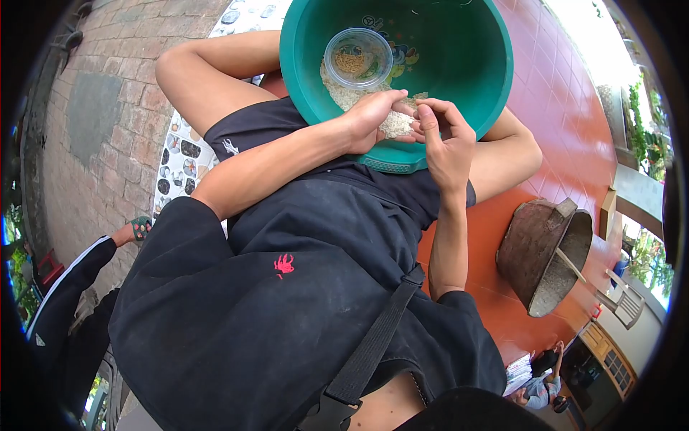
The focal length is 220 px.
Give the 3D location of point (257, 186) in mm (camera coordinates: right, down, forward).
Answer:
(-113, -37, 276)

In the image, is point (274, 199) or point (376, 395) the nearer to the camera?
point (376, 395)

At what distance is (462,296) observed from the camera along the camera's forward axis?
1.056ft

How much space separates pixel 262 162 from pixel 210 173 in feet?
0.272

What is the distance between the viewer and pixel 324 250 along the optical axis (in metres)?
0.262

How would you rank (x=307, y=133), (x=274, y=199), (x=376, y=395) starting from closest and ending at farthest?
1. (x=376, y=395)
2. (x=307, y=133)
3. (x=274, y=199)

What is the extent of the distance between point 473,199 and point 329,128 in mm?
305

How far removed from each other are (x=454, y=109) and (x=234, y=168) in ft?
0.952

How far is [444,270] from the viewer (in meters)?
0.352

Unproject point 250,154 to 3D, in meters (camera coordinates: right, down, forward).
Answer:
(-0.121, -0.080, 0.265)

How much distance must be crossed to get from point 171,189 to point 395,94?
28.02 inches

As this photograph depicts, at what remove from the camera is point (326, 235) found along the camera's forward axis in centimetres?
27.2

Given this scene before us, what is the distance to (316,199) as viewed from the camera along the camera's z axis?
0.281 meters

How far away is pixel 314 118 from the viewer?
0.920ft

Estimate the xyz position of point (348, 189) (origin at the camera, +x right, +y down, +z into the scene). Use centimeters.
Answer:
(0.8, -3.3, 28.6)

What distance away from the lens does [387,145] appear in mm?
331

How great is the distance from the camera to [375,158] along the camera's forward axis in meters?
0.326

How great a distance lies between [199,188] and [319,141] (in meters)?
0.187

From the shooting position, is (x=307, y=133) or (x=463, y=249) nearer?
(x=307, y=133)

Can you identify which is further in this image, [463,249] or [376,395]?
[463,249]

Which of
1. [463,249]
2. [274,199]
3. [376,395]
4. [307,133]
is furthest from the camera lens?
[463,249]

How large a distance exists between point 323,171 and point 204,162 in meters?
0.458

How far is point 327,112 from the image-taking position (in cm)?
33.1
